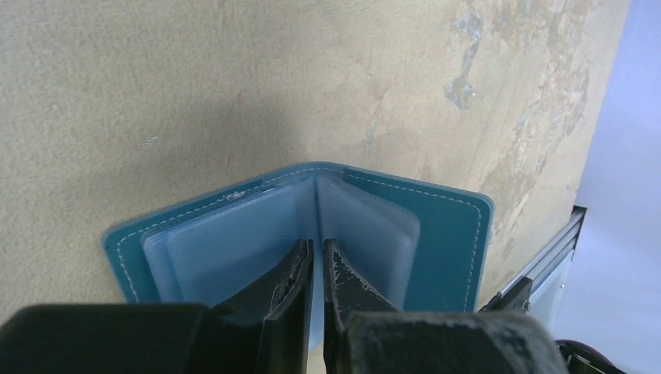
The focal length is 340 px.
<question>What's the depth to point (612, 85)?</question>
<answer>44.5 centimeters</answer>
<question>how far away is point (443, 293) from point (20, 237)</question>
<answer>13.6 centimeters</answer>
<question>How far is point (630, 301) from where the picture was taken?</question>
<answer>52.0 centimeters</answer>
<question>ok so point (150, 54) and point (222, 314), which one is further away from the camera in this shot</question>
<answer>point (150, 54)</answer>
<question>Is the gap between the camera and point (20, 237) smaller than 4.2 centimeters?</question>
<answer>no</answer>
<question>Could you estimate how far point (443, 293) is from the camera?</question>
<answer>12.7 centimeters</answer>
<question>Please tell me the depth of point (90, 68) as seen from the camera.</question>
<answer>9.2 centimeters</answer>
